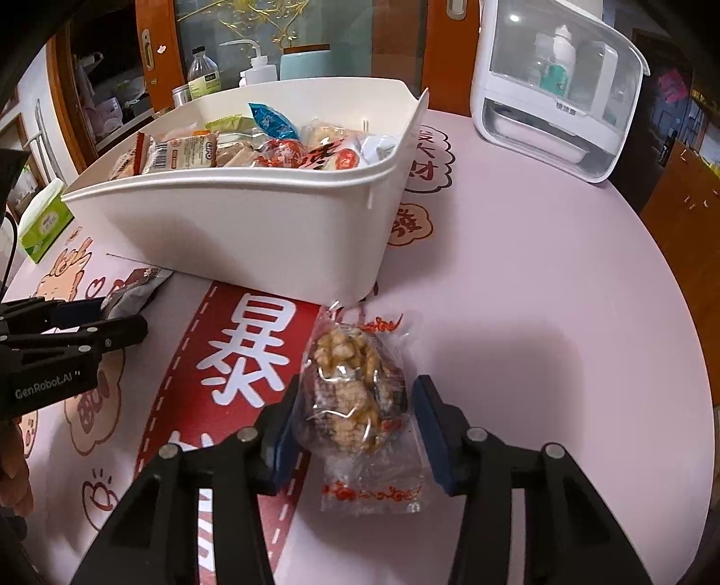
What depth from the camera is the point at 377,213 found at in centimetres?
10.1

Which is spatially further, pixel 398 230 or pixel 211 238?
pixel 398 230

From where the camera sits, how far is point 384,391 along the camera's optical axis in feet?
0.34

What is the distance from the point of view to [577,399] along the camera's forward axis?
4.70 inches

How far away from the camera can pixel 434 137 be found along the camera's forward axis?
316mm

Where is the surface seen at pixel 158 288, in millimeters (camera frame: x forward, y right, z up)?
(163, -150, 16)

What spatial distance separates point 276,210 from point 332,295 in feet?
0.19

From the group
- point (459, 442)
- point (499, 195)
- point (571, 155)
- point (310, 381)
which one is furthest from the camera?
point (571, 155)

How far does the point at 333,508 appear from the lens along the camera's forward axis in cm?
9.5

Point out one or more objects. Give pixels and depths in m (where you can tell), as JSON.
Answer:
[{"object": "white bin", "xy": [252, 225], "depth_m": 0.104}, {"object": "clear-wrapped puffed rice ball", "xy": [356, 392]}, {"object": "clear lid", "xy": [554, 90]}, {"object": "pink tablecloth", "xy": [518, 293], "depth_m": 0.163}, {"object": "green tissue box", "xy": [45, 221]}]

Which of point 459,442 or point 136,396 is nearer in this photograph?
point 459,442

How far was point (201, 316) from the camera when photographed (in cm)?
15.0

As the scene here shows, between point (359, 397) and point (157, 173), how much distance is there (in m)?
0.13

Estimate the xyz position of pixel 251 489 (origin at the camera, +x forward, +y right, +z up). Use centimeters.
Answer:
(5.9, -3.0, -4.9)

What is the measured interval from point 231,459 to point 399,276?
136 mm

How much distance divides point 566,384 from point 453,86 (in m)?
0.55

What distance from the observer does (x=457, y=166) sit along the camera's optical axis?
26.5cm

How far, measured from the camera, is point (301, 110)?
255 millimetres
